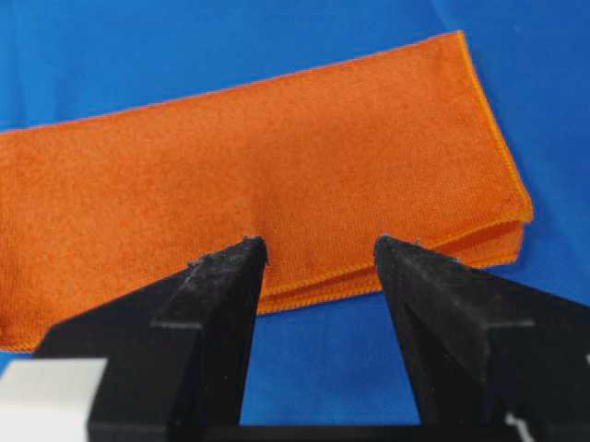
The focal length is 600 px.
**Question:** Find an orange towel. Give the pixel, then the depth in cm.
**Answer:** (277, 176), 33.1 centimeters

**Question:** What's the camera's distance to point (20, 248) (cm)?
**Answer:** 32.4 centimeters

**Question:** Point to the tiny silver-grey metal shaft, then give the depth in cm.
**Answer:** not in the image

